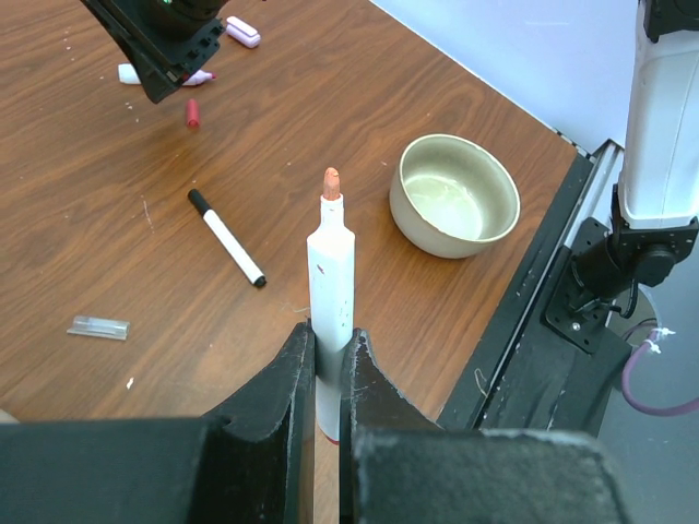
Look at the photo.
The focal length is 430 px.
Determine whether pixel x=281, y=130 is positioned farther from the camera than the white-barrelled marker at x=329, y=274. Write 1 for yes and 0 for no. 1
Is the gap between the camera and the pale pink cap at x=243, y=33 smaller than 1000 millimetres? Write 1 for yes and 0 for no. 1
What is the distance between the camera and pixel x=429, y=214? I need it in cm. It's roughly 50.3 centimetres from the lens.
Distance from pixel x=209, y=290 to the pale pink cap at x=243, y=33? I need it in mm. Around 359 millimetres, point to point.
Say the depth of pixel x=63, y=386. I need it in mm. Its depth is about 322 millimetres.
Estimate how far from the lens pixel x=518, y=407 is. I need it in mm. Around 422 millimetres.
